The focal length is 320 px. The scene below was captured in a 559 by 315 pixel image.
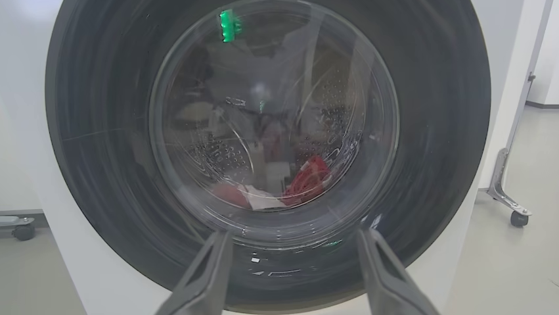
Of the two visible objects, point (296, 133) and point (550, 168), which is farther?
point (550, 168)

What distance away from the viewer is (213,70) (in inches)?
15.25

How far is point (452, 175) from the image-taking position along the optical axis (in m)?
0.364

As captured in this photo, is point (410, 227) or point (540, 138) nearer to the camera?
point (410, 227)

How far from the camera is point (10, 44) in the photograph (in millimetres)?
317

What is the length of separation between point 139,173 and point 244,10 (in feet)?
0.689

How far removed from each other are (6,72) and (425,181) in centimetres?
45.9

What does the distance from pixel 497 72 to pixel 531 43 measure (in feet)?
2.528

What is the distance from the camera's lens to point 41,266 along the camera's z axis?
0.849 m

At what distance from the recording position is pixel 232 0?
0.319 meters

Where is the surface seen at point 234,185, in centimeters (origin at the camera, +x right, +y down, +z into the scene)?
(-6.6, 4.3, 47.9)

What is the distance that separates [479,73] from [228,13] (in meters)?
0.257

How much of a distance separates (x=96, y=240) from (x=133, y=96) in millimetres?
187

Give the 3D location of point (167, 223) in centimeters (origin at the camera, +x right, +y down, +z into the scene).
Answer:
(-13.2, 7.9, 37.8)

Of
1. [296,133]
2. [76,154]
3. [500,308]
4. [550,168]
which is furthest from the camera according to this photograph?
[550,168]

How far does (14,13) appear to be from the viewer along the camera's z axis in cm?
30.8

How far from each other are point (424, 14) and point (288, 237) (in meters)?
0.297

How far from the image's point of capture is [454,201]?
37.1 centimetres

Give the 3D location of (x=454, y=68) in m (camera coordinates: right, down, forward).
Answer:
(0.176, -0.089, 0.327)

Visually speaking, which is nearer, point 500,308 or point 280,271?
point 280,271

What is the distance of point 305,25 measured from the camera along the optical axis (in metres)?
0.354

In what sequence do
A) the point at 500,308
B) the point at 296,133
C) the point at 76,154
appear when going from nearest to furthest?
1. the point at 76,154
2. the point at 296,133
3. the point at 500,308

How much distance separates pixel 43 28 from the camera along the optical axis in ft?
1.032
